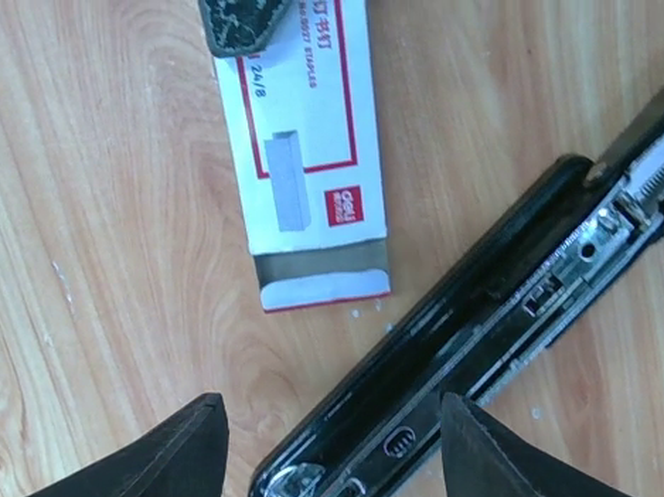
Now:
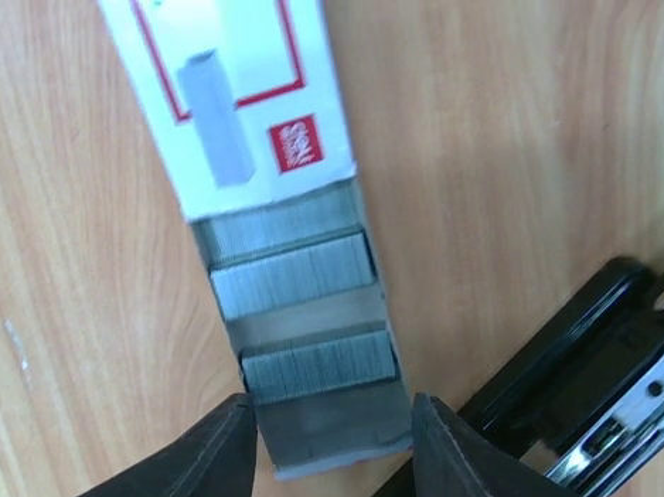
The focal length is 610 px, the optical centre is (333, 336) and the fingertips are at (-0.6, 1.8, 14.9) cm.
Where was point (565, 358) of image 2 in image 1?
[516, 240]
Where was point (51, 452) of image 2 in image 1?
[94, 373]
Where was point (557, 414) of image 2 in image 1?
[509, 281]
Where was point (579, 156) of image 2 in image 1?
[510, 78]
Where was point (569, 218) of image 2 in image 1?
[508, 132]
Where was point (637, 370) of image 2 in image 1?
[568, 230]
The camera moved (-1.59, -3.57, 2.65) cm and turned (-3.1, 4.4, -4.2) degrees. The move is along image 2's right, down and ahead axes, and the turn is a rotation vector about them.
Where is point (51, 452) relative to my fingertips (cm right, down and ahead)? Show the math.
Same point in image 1: (94, 373)
Lens distortion: small
Corrected for the turn = (94, 373) rotated by (3.1, -4.4, 4.2) degrees = (38, 321)
Parallax in y = 321 − 452 = -131 px
Pixels from centre = 321 − 336 = -15 px
Depth = (focal length × move down − pixels from centre × move ahead) ÷ parallax = (610 × (-3.57) − (-15) × 2.65) ÷ (-131) = (-2177.7 − (-39.75)) ÷ (-131) = -2137.95 ÷ (-131) = 16.3 cm
Right of the camera = (x − centre x) × depth ÷ focal length = (51 − 333) × 16.3 ÷ 610 = -7.5 cm
Down from the camera = (y − centre y) × depth ÷ focal length = (452 − 336) × 16.3 ÷ 610 = 3.1 cm
From the fingertips = (right, down, depth) − fingertips = (-7.5, 3.1, 16.3) − (-0.6, 1.8, 14.9) = (-6.9, 1.3, 1.4) cm
Between the fingers? no
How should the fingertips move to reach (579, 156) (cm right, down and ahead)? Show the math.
Same point in image 1: (510, 78)
Lens distortion: small
Corrected for the turn = (510, 78) rotated by (3.1, -4.4, 4.2) degrees = (483, 56)
Parallax in y = 56 − 156 = -100 px
Pixels from centre = 56 − 336 = -280 px
Depth = (focal length × move down − pixels from centre × move ahead) ÷ parallax = (610 × (-3.57) − (-280) × 2.65) ÷ (-100) = (-2177.7 − (-742)) ÷ (-100) = -1435.7 ÷ (-100) = 14.4 cm
Right of the camera = (x − centre x) × depth ÷ focal length = (579 − 333) × 14.4 ÷ 610 = 5.8 cm
Down from the camera = (y − centre y) × depth ÷ focal length = (156 − 336) × 14.4 ÷ 610 = -4.2 cm
From the fingertips = (right, down, depth) − fingertips = (5.8, -4.2, 14.4) − (-0.6, 1.8, 14.9) = (6.4, -6.0, -0.5) cm
Between the fingers? no
